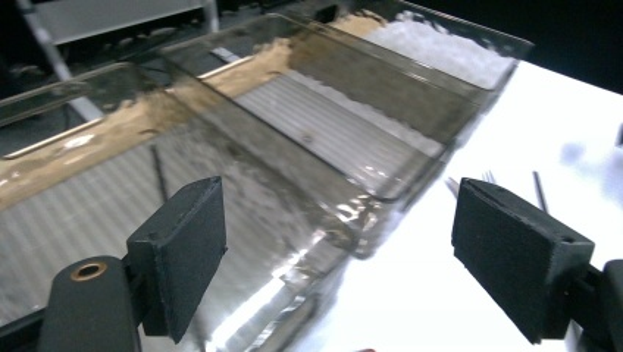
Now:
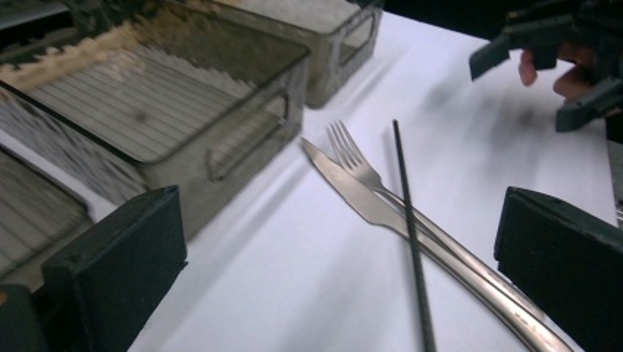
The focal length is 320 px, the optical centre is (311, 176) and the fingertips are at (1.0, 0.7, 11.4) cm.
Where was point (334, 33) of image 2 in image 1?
[495, 88]
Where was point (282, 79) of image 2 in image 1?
[461, 133]
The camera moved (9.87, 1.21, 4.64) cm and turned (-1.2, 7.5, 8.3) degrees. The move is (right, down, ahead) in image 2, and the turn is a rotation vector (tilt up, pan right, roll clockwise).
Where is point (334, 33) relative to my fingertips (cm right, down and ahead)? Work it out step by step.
In image 1: (495, 88)
Lens distortion: small
Corrected for the turn = (495, 88) rotated by (1.2, -7.5, -8.3) degrees = (430, 65)
Disparity in x = 430 - 334 = 96 px
Pixels from centre = 430 - 311 = 119 px
Depth = (focal length * move right - pixels from centre * move ahead) / disparity = (320 * 9.87 - 119 * 4.64) / 96 = (3158.4 - 552.16) / 96 = 2606.24 / 96 = 27.1 cm
Right of the camera ≈ 1.9 cm
Down from the camera ≈ -12.3 cm
From the fingertips = (right, down, depth) - fingertips = (1.9, -12.3, 27.1) - (1.0, 0.7, 11.4) = (0.9, -13.0, 15.7) cm
Between the fingers? no
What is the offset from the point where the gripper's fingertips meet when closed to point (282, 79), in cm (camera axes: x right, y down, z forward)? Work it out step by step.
In image 1: (461, 133)
Lens distortion: small
Corrected for the turn = (461, 133) rotated by (1.2, -7.5, -8.3) degrees = (405, 111)
Disparity in x = 405 - 282 = 123 px
Pixels from centre = 405 - 311 = 94 px
Depth = (focal length * move right - pixels from centre * move ahead) / disparity = (320 * 9.87 - 94 * 4.64) / 123 = (3158.4 - 436.16) / 123 = 2722.24 / 123 = 22.1 cm
Right of the camera = (x - centre x) * depth / focal length = (282 - 311) * 22.1 / 320 = -2.0 cm
Down from the camera = (y - centre y) * depth / focal length = (79 - 176) * 22.1 / 320 = -6.7 cm
From the fingertips = (right, down, depth) - fingertips = (-2.0, -6.7, 22.1) - (1.0, 0.7, 11.4) = (-3.0, -7.4, 10.7) cm
Between the fingers? no
